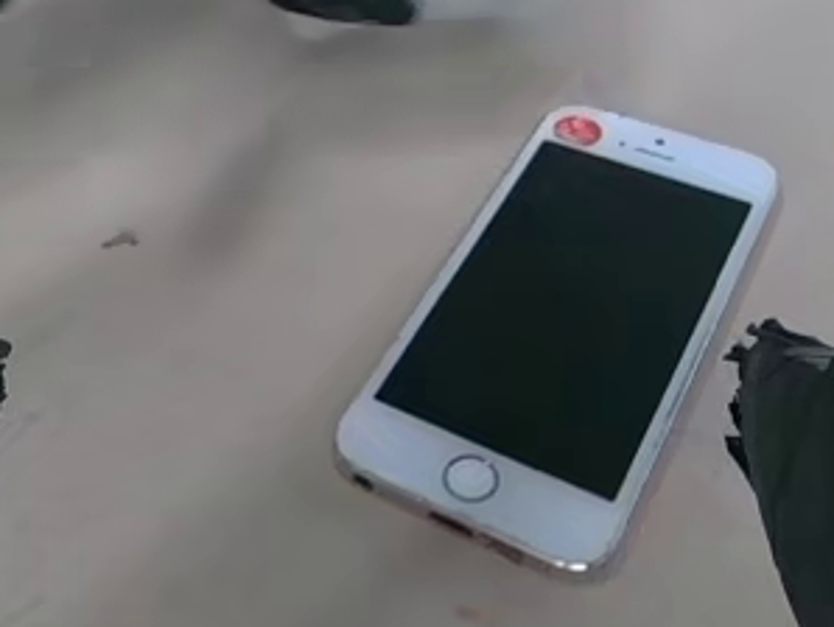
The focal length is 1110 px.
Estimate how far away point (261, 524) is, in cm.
20.4
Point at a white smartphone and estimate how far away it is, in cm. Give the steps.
Location: (513, 415)
Opposite edges: (444, 269), (689, 381)
Size in the image = sqrt((689 - 444)**2 + (381 - 269)**2) = 269 px
Physical size ~ 5.3 cm
Depth = focal length * physical size / size in the image = 1110 * 5.3 / 269 = 21.9 cm
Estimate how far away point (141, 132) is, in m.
0.276
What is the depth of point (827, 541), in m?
0.085
